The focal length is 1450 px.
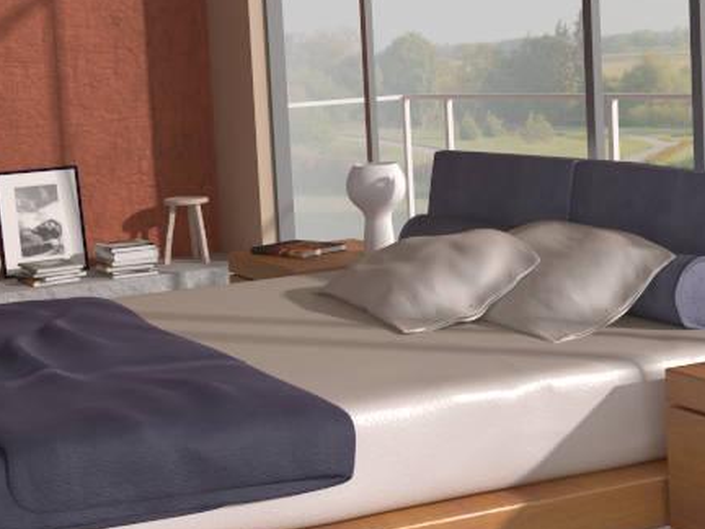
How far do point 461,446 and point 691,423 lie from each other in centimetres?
52

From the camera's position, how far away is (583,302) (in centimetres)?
384

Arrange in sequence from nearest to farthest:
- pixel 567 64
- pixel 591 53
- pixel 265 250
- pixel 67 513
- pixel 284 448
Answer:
pixel 67 513 → pixel 284 448 → pixel 591 53 → pixel 265 250 → pixel 567 64

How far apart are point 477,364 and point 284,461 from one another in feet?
2.15

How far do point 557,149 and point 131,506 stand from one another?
846 inches

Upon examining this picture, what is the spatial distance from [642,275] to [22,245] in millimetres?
4336

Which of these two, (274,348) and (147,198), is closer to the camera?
(274,348)

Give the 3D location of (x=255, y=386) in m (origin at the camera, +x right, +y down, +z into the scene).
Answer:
(-0.22, 0.27, 3.25)

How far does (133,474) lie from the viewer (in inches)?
114

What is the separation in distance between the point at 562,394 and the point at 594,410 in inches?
3.9

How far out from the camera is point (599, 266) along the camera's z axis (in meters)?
3.90

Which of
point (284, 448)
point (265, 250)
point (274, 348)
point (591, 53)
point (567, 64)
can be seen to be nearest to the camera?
point (284, 448)

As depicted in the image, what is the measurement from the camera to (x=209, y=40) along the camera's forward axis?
25.7 ft

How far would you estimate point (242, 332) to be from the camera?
13.3ft

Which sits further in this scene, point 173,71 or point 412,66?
point 412,66

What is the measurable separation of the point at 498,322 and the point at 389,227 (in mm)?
1529

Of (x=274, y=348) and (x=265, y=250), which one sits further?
(x=265, y=250)

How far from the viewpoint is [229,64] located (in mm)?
7633

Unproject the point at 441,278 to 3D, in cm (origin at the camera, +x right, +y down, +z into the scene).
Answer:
(24, 4, 408)

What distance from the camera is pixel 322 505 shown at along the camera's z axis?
3145 millimetres

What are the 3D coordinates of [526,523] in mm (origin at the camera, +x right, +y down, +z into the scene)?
(383, 575, 3316)

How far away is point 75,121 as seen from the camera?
298 inches

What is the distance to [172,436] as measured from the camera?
2.94 meters
